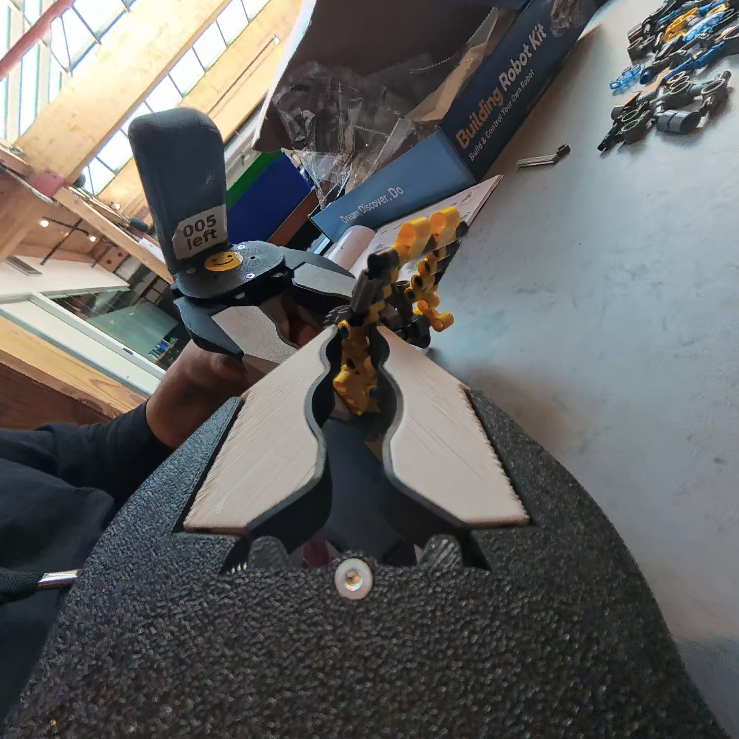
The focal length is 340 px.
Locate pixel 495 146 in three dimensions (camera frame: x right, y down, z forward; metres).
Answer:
(0.108, -0.193, 0.294)

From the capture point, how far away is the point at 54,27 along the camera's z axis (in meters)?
3.909

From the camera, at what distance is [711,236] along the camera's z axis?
11.9cm

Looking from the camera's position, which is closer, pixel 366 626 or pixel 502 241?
pixel 366 626

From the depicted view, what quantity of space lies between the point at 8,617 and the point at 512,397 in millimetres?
253

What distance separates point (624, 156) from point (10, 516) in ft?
1.314

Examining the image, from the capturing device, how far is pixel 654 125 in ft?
0.577

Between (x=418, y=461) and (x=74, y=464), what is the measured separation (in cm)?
34.0

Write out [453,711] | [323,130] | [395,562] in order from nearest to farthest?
[453,711]
[395,562]
[323,130]

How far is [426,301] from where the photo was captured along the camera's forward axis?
0.497 feet

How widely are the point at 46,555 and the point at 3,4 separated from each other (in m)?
6.640

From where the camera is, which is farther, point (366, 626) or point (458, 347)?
point (458, 347)

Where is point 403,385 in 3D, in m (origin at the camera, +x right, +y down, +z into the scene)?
(0.010, 0.004, 0.100)

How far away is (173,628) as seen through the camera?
0.150 ft

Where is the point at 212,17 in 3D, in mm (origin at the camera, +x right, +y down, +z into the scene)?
(-2033, -4550, 4203)

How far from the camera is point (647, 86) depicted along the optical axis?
7.34 inches

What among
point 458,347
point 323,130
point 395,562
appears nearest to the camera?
point 395,562

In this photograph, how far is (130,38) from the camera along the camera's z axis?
3929 mm

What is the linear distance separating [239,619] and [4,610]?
210mm

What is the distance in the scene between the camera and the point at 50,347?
29.92 inches

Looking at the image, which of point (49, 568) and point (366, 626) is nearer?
point (366, 626)

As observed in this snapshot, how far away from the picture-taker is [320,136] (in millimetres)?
442

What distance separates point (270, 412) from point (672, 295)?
13.4cm
